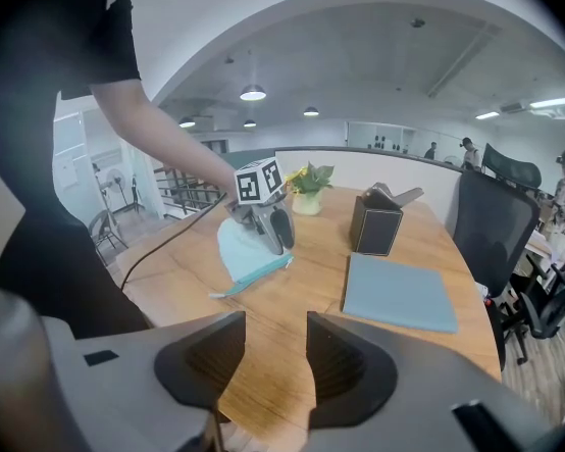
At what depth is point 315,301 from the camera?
0.244 metres

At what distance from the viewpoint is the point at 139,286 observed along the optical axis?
27.0 centimetres

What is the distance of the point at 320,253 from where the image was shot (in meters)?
0.361

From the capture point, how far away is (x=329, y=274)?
0.298 metres

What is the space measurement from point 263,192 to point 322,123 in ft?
19.409

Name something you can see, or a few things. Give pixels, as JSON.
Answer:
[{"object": "sleeve", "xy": [113, 36]}]

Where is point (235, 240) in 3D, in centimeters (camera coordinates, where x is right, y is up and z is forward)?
(-11.1, -3.3, 34.8)

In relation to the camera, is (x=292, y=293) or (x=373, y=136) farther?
(x=373, y=136)

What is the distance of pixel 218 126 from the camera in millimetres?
4323

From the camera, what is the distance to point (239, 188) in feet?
0.947

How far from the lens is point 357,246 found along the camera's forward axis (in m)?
0.342

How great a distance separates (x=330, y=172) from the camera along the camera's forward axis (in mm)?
496

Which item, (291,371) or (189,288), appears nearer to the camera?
(291,371)

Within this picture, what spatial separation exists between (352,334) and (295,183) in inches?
20.01

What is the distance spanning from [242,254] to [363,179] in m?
0.802

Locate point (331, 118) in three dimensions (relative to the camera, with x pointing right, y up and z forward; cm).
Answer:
(169.3, 366.4, 461.7)

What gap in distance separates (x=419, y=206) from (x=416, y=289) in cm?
61.4
